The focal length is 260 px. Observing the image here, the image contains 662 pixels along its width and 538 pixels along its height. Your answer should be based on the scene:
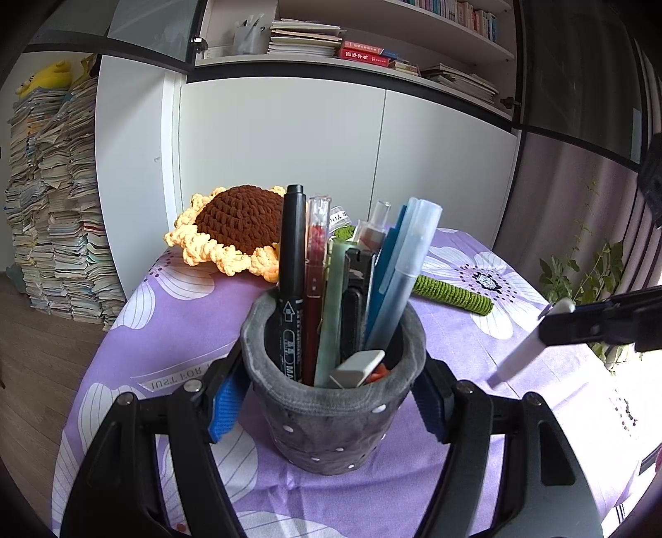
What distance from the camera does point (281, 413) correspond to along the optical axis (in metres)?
0.071

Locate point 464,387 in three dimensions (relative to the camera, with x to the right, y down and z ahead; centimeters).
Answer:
(4.5, 4.1, 7.2)

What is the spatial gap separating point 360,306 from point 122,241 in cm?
74.2

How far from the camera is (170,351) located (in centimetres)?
17.5

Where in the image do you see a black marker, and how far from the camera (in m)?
[292, 269], 0.098 m

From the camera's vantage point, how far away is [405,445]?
0.436ft

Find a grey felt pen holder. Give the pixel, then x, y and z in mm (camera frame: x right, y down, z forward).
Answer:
(331, 431), at (0, 53, 71)

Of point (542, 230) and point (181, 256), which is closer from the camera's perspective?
point (181, 256)

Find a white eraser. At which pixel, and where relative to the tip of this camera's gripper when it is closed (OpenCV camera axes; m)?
(358, 368), offset (0.009, -0.003, -0.052)

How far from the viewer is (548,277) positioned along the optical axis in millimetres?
479

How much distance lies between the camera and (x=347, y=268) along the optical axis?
91 mm

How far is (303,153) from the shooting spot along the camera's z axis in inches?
22.66

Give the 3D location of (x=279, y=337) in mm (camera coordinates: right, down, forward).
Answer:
(-22, 28, 101)

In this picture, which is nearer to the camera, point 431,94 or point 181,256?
point 181,256

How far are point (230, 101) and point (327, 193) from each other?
351 mm

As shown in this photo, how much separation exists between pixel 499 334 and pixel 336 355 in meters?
0.240

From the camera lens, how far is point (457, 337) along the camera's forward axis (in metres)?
0.232

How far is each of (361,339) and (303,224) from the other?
0.050 m

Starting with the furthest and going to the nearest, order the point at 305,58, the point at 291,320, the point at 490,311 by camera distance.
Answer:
the point at 305,58, the point at 490,311, the point at 291,320

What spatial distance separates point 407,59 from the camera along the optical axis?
0.699m

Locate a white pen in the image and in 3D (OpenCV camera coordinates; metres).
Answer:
[521, 352], at (0.120, 0.052, 0.121)
